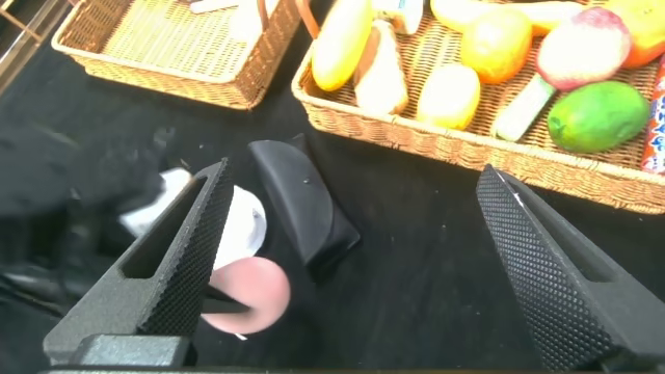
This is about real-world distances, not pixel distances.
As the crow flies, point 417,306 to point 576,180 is nineteen centimetres.
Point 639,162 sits thirty-three centimetres from the camera.
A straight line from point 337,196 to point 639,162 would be thirty-one centimetres long.
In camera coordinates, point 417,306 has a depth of thirty-four centimetres.
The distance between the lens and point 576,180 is thirty-one centimetres.
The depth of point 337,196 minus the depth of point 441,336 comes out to eight centimetres.
